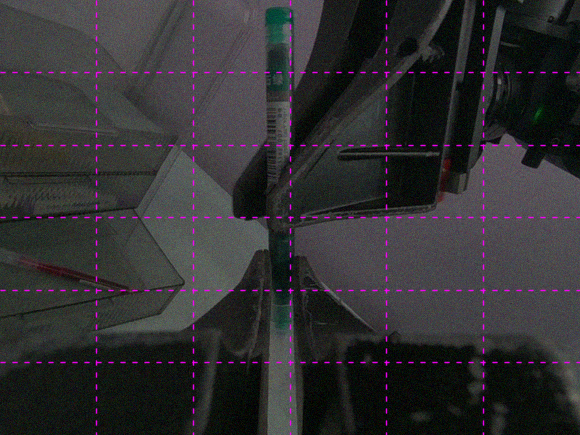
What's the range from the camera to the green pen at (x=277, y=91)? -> 12.5 cm from the camera.
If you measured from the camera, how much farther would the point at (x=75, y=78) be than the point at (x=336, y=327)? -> About 36.6 cm.
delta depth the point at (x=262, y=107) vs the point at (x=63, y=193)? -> Roughly 39.9 cm.
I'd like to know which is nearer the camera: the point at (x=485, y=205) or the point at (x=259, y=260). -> The point at (x=259, y=260) is nearer the lens.
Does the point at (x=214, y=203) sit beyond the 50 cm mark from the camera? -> Yes
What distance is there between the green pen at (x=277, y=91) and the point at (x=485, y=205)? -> Just about 58.8 cm.
